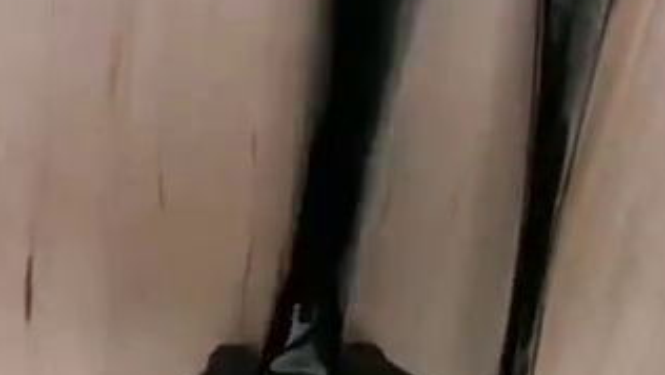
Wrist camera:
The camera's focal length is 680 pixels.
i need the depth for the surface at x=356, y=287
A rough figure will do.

~9 centimeters

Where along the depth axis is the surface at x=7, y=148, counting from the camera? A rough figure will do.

~8 centimeters

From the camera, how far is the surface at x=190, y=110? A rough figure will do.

~8 centimeters

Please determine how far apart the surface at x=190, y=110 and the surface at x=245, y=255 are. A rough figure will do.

~2 centimeters

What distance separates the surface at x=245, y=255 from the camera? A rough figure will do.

~9 centimeters

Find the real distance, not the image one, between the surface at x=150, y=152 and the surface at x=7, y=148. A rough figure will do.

~2 centimeters

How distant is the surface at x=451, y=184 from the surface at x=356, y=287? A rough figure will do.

~2 centimeters

